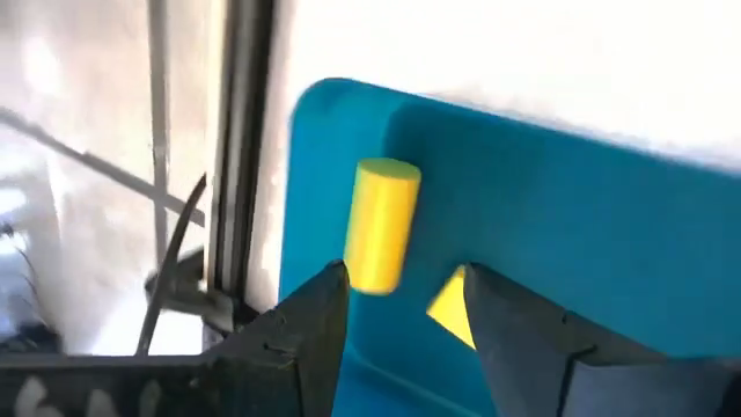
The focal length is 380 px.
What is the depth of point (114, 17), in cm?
28.3
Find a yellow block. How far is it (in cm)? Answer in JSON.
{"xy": [387, 177], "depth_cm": 17.1}
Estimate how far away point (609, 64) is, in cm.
15.5
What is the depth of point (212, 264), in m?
0.276
